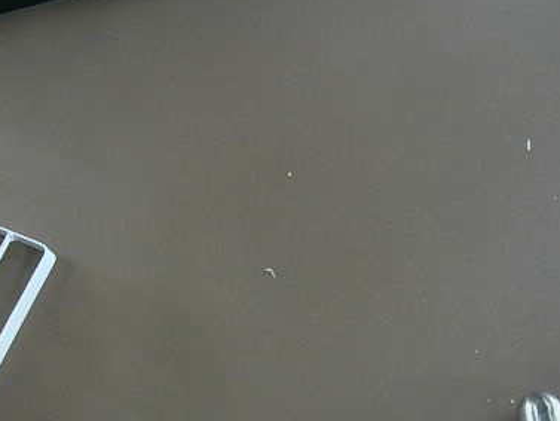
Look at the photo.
what depth is the point at (86, 66) at
A: 66.6 centimeters B: 31.6 centimeters C: 45.9 centimeters D: 21.8 centimeters
=> C
Give the depth of the point at (223, 69) relative to the camera.
A: 23.5 centimeters B: 6.3 centimeters C: 12.2 centimeters D: 45.4 centimeters
=> D
need distance the point at (79, 153) to the point at (349, 216)
A: 37.2 centimeters B: 17.4 centimeters
=> B
distance from camera to the point at (79, 153)?
A: 82.5 centimeters B: 43.5 centimeters
=> B
distance from camera to the point at (461, 173)?
A: 80.4 centimeters B: 21.8 centimeters C: 41.9 centimeters
=> C
How far does the camera sit from the point at (9, 359)?
A: 8.8 centimeters B: 81.0 centimeters C: 18.5 centimeters D: 38.7 centimeters
=> D
i need the depth for the point at (349, 216)
A: 41.1 centimeters B: 24.5 centimeters
=> A
What distance separates the point at (461, 173) from the point at (223, 69)?
A: 27.0 centimeters B: 16.6 centimeters C: 44.0 centimeters
=> B
